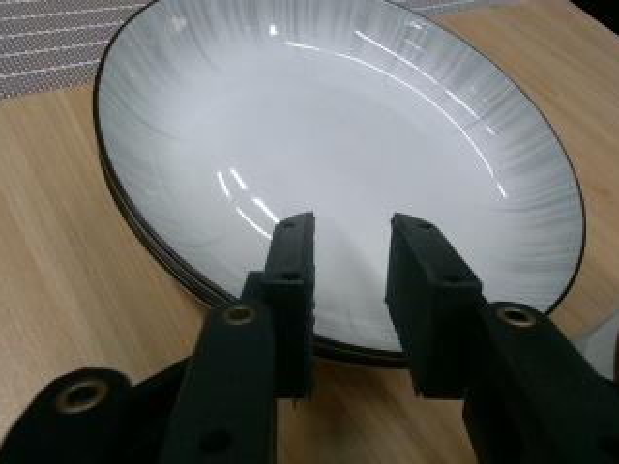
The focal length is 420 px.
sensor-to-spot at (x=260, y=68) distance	19.0 centimetres.
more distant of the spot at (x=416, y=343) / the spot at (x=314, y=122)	The spot at (x=314, y=122).
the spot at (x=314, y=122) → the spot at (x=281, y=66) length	3.2 centimetres.
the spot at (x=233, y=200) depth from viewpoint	15.5 centimetres.
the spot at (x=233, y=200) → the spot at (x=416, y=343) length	9.4 centimetres.
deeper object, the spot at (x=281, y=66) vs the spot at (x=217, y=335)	The spot at (x=281, y=66).
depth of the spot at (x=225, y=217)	14.9 centimetres.
